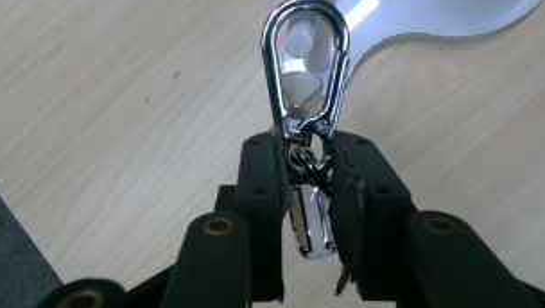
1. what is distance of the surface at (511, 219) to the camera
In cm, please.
around 30 cm
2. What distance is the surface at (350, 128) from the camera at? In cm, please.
around 31 cm
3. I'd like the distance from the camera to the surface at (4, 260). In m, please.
around 1.18 m
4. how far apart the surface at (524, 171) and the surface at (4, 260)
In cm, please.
around 137 cm
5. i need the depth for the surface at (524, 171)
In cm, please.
around 29 cm
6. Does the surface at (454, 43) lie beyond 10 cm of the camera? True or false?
true
